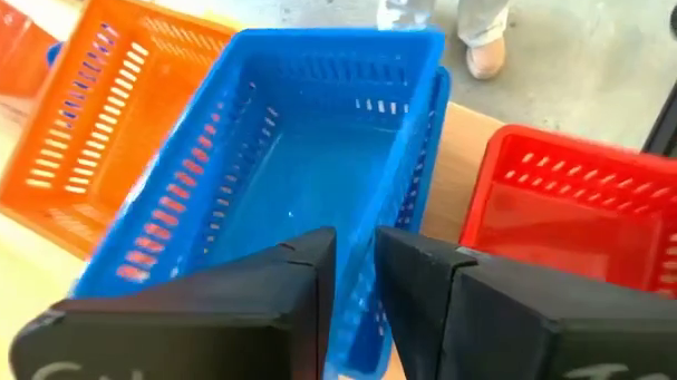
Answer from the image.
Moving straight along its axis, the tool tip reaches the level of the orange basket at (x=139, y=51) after 19cm.
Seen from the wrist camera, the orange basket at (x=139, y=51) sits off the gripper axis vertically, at 6cm up.
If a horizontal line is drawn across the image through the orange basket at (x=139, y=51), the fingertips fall below it.
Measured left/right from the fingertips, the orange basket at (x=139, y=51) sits 15cm to the left.
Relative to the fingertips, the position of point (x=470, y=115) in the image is higher.
